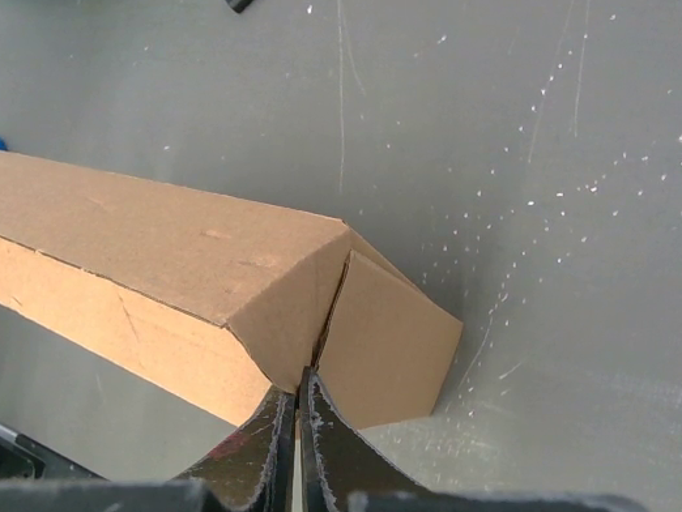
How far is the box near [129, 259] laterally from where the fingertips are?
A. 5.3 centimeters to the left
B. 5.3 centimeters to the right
A.
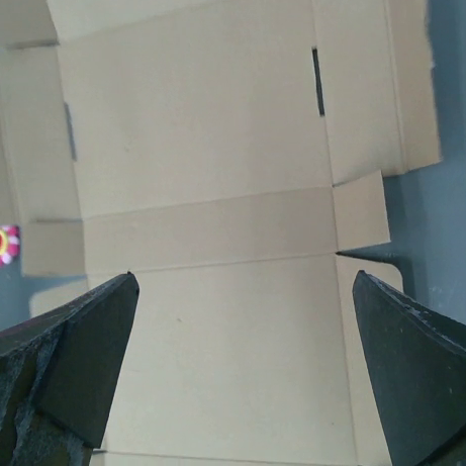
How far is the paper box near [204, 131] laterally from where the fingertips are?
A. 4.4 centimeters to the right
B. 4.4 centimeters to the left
B.
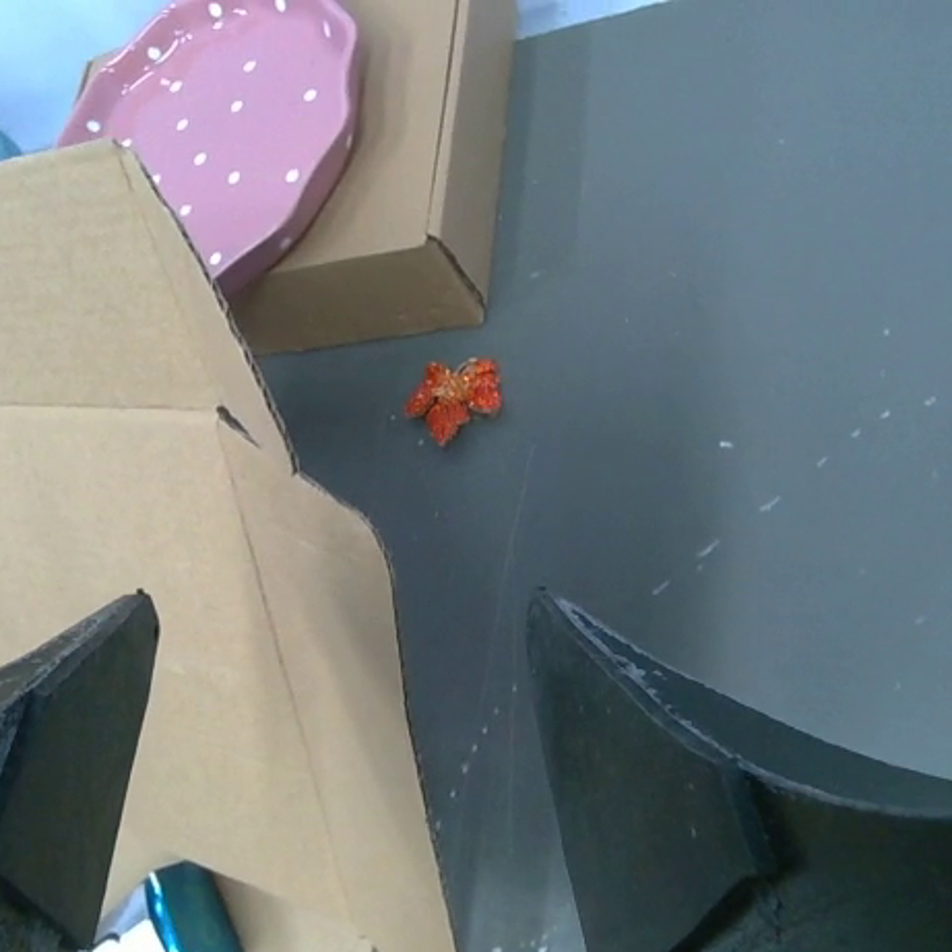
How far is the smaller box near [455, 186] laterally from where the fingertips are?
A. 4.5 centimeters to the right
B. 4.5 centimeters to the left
A.
